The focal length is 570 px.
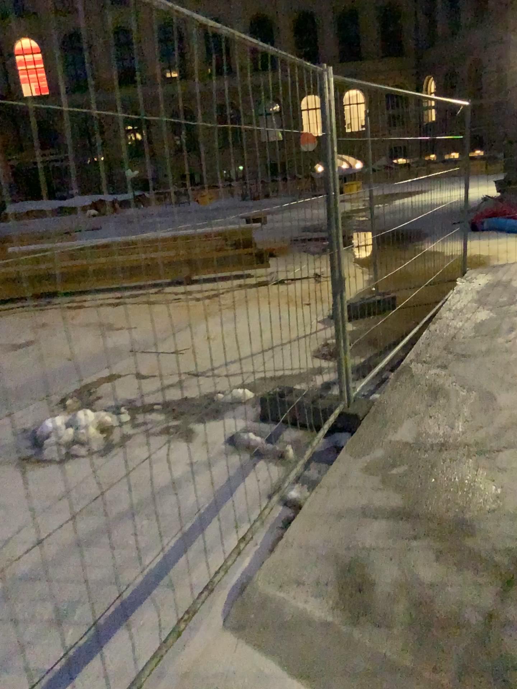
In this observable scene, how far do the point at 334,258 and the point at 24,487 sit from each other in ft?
4.91

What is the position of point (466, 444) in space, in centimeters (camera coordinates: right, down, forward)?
(104, 53, 285)

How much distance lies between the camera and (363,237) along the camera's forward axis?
132 inches

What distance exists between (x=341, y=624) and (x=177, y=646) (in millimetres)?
536

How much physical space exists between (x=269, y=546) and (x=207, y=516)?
1.20 feet

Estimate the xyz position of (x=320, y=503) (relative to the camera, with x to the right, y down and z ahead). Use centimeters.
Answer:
(28, 74, 254)

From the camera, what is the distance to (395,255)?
13.3ft

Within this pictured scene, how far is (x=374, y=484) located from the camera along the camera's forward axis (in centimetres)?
262

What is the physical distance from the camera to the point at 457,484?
8.34 feet

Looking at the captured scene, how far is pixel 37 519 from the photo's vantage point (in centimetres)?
266

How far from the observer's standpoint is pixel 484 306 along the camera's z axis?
476cm

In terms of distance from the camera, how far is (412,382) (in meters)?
3.68

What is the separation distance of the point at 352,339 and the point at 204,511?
5.35 ft

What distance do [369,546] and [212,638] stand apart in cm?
69

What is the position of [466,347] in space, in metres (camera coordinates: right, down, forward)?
(1.48, 0.07, 4.05)

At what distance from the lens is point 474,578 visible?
1.99m

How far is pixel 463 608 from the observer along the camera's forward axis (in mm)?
1872
